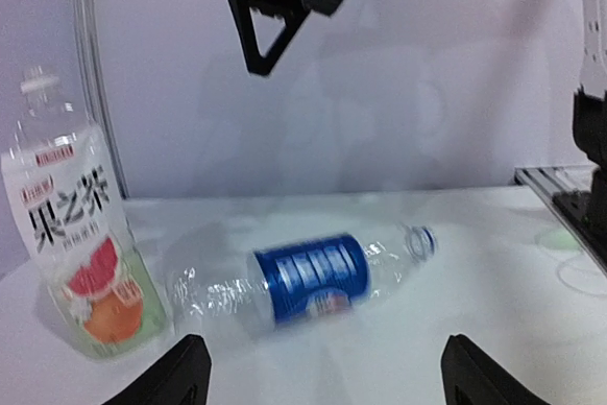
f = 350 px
Prompt: If the gripper's shell got scuffed by the bottle at (x=66, y=203), which side, right or left in the camera's view, would the scuff least likely be on?
Response: right

Prompt: From the camera's view, if the gripper moved a little leftward, would the space between it and the white cap at (x=38, y=77) get smaller or larger?
Response: smaller

